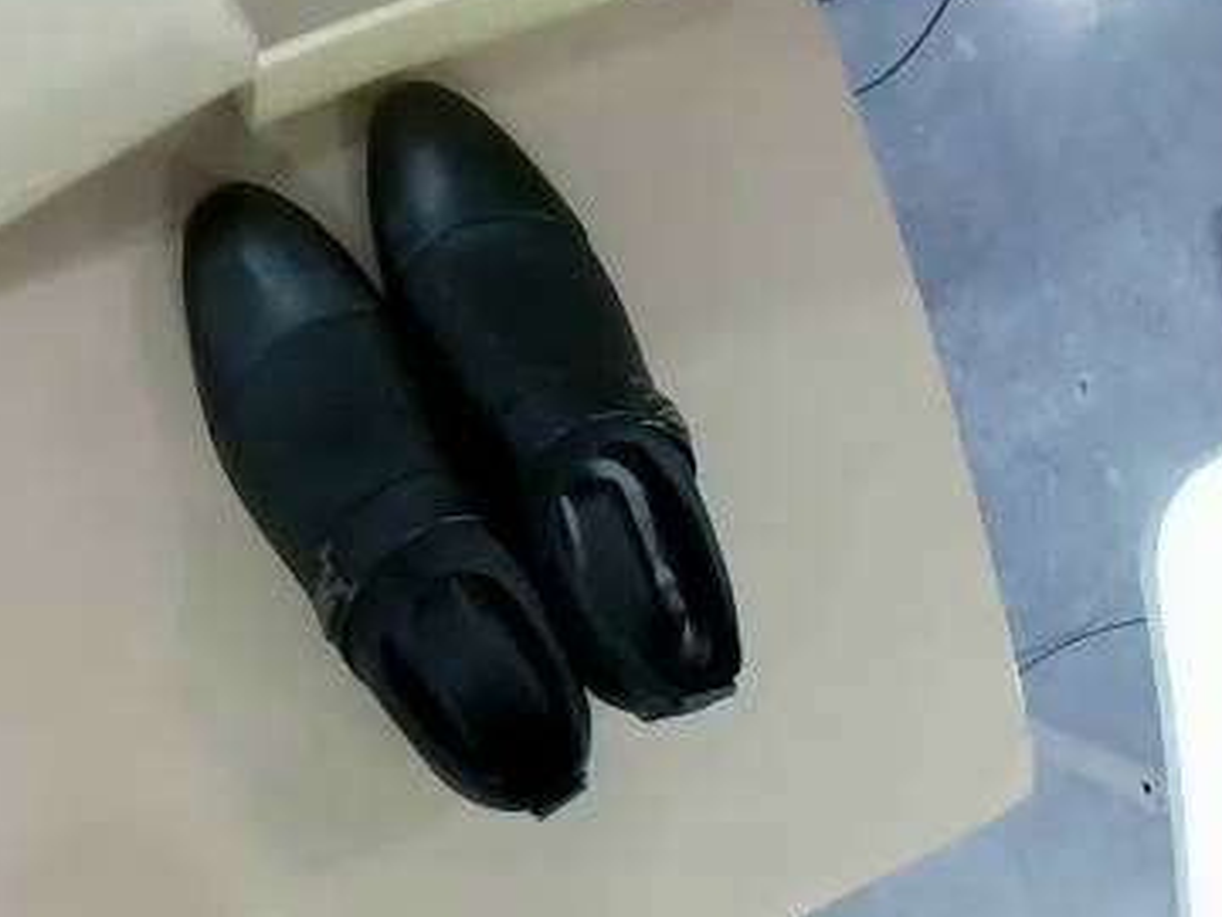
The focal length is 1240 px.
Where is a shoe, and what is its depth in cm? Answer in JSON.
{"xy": [313, 416], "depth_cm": 45.5}
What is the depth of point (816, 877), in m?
0.590
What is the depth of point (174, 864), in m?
0.536
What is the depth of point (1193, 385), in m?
1.582
